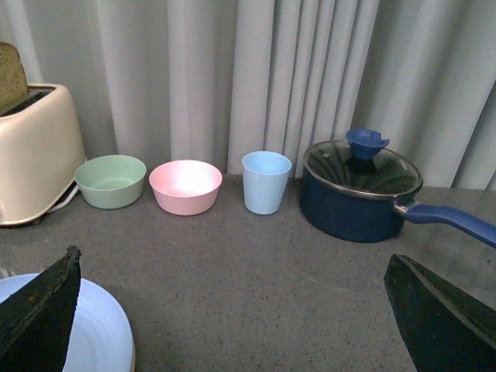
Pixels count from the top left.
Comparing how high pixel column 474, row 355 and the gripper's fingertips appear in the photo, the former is lower.
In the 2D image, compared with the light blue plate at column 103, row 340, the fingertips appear higher.
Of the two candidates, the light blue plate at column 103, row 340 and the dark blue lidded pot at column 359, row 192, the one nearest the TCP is the light blue plate.
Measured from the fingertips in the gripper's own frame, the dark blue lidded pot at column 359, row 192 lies 20.1 cm to the right, 18.5 cm down and 33.7 cm forward.
